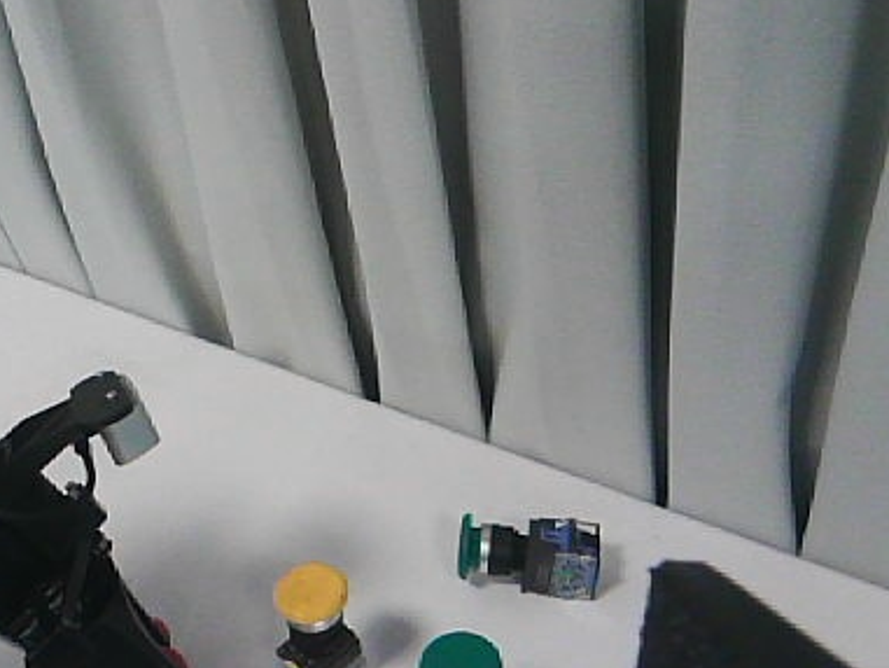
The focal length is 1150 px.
Question: How wide is the yellow button at (x=313, y=589) where the fingers would close on it, in centimeters?
Answer: approx. 3.5 cm

